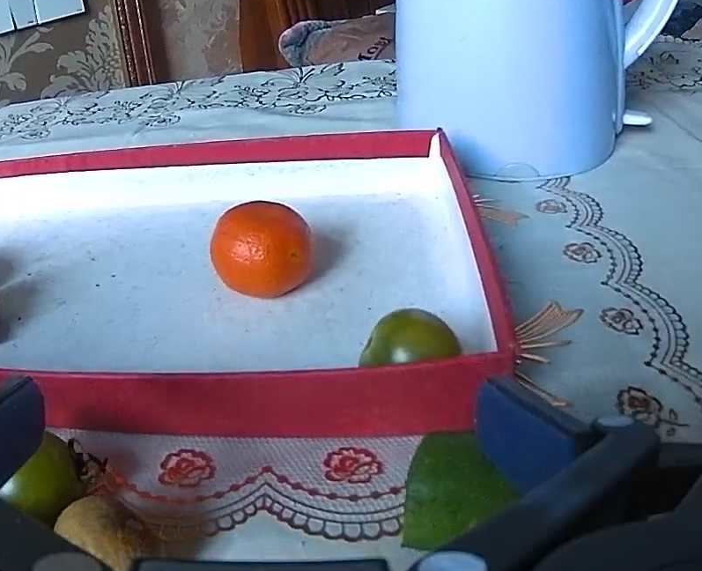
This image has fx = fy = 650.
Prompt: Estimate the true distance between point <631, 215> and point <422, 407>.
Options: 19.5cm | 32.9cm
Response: 19.5cm

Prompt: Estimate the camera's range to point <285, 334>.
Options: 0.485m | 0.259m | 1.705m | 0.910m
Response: 0.259m

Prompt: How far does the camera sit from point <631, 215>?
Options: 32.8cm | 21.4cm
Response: 32.8cm

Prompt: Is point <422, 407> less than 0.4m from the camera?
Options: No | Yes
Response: Yes

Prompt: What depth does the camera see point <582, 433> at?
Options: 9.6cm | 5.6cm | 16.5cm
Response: 9.6cm

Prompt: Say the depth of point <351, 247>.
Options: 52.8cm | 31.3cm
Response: 31.3cm

